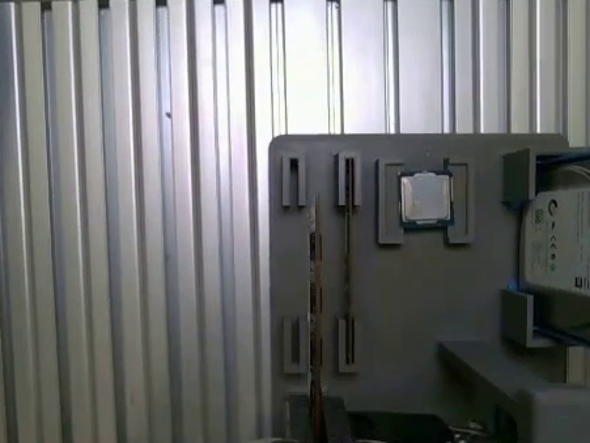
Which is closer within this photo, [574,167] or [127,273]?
[574,167]

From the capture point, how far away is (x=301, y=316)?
349 millimetres

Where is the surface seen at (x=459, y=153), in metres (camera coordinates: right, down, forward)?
(0.111, -0.046, 0.357)

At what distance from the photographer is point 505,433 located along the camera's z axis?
1.050 ft

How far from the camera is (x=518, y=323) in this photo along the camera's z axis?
1.103 ft

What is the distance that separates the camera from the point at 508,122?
36.4 centimetres

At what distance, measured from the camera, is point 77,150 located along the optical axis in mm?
353

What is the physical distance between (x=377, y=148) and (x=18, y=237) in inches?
10.03

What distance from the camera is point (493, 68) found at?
36.4 centimetres

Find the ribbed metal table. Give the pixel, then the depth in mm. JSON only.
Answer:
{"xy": [121, 262], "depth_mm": 353}

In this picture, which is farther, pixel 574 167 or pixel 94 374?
pixel 94 374

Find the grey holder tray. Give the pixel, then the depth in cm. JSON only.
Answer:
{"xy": [433, 312], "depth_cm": 35.8}

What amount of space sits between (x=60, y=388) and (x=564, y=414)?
12.32 inches

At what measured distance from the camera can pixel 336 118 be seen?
1.180ft

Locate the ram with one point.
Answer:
(314, 312)

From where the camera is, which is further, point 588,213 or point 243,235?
point 243,235

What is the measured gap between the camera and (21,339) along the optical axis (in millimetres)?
349

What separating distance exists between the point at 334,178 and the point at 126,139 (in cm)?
14.5

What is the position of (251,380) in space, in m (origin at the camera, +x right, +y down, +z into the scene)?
(-0.030, 0.112, 0.356)

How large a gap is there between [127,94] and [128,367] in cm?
18.9
